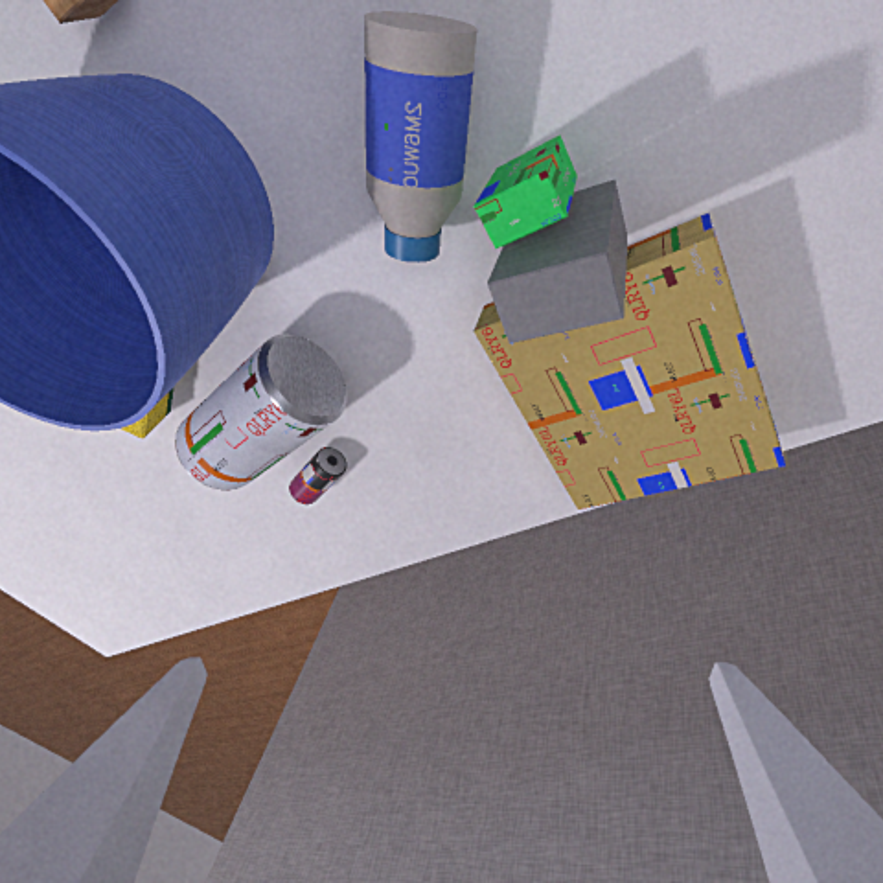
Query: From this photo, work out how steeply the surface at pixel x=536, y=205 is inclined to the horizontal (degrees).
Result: 0 deg.
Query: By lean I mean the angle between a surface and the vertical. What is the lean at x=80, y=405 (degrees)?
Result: 1 deg.
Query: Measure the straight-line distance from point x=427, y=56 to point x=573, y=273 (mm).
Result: 107 millimetres.
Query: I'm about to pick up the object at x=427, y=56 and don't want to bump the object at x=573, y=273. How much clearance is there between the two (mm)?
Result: 29 millimetres.
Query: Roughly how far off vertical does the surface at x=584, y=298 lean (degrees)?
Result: 90 deg.
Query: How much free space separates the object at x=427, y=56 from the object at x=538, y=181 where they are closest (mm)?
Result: 13 millimetres.
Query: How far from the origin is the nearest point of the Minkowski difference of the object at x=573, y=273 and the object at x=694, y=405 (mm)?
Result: 5 millimetres.
